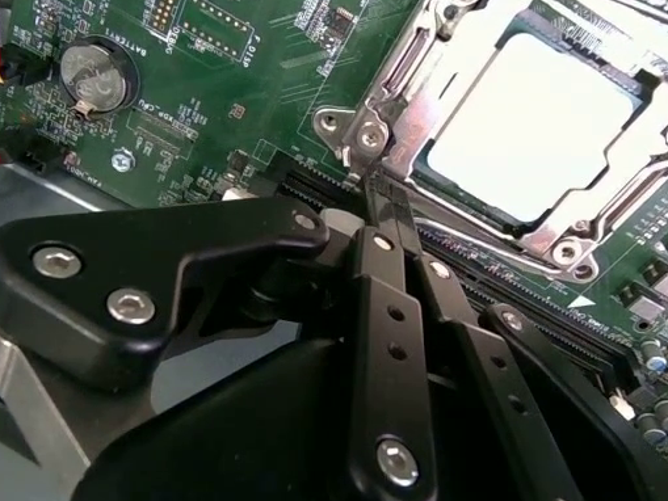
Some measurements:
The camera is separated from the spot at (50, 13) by 14.7 centimeters.
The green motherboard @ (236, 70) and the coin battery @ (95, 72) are 4.1 centimeters apart.
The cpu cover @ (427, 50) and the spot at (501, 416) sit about 9.3 centimeters from each other.
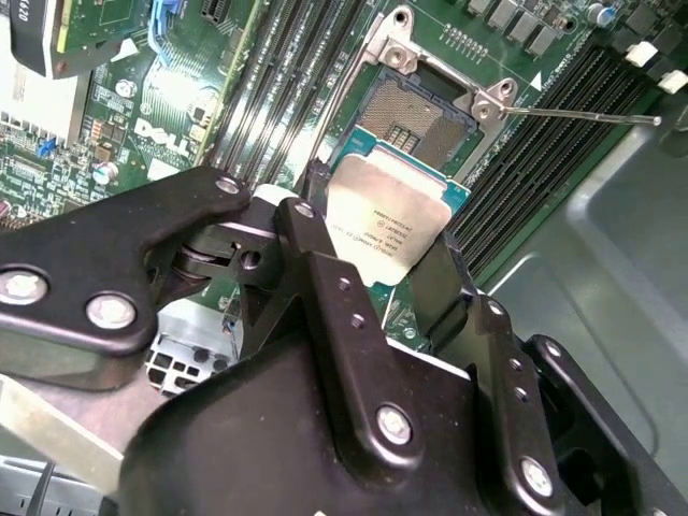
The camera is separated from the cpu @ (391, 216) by 14.4 centimeters.
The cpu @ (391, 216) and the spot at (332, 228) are 2.1 centimeters apart.
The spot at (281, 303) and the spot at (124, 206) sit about 3.7 centimeters from each other.
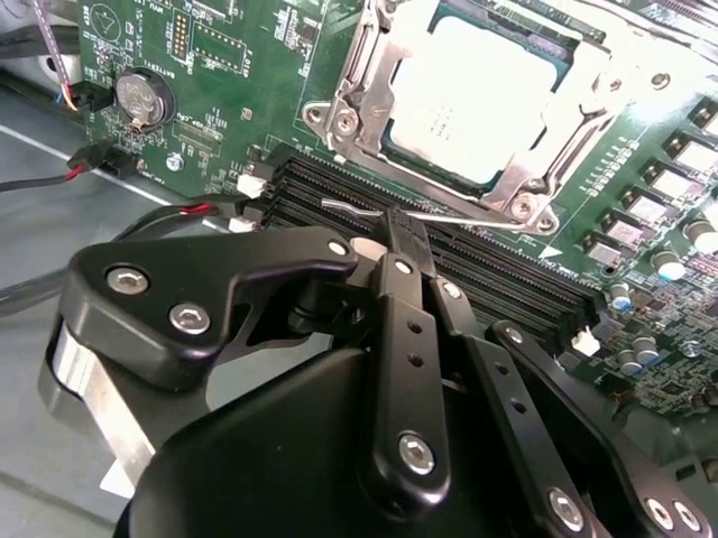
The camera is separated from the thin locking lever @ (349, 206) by 17.7 centimeters.
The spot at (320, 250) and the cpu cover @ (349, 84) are 6.7 centimeters apart.
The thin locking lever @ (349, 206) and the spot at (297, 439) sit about 12.2 centimeters from each other.
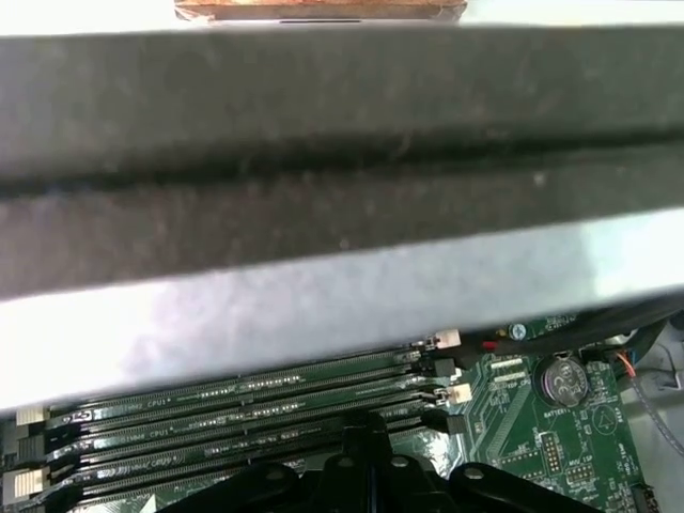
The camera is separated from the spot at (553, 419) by 18.0 centimeters.
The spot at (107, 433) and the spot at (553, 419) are 17.5 centimeters apart.
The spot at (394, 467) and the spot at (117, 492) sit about 10.1 centimeters from each other.
